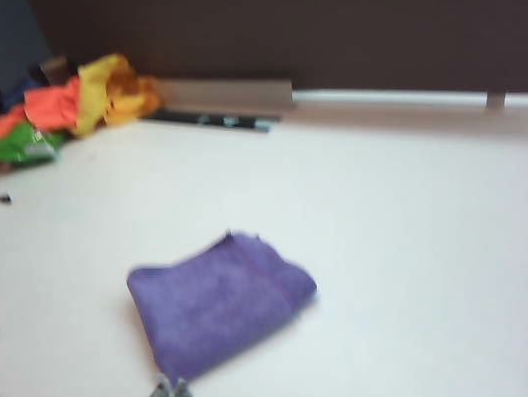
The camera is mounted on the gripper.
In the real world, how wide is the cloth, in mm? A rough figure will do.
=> 166 millimeters
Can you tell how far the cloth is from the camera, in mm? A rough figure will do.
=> 464 millimeters
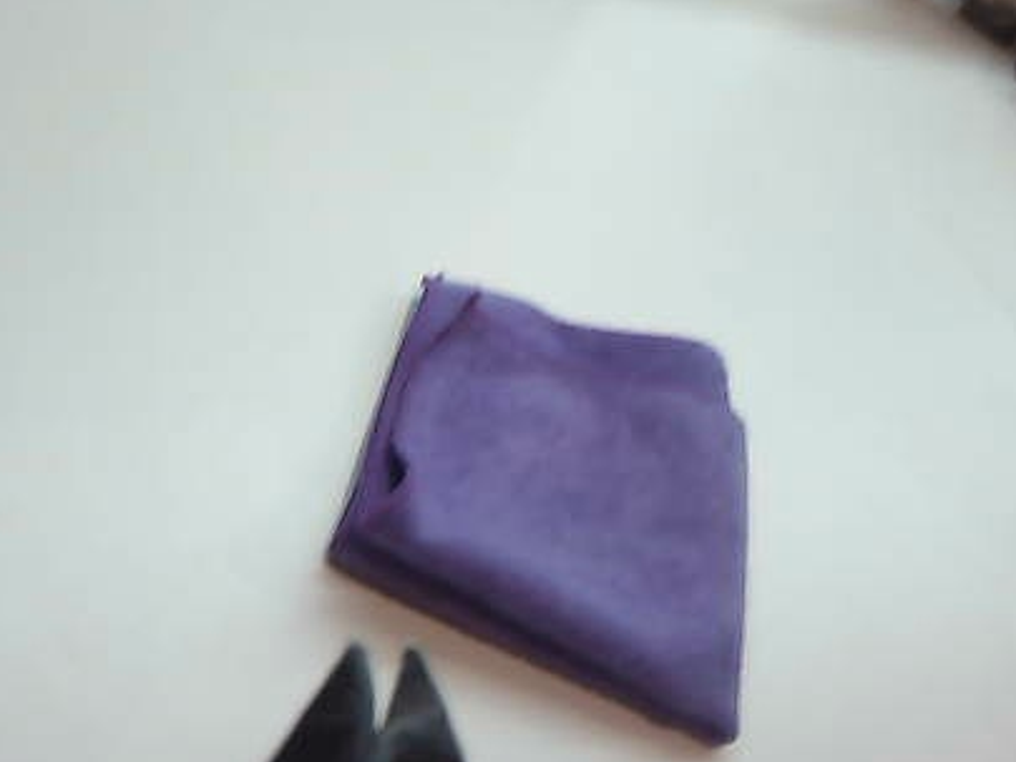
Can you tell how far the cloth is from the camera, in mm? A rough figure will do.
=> 426 millimeters
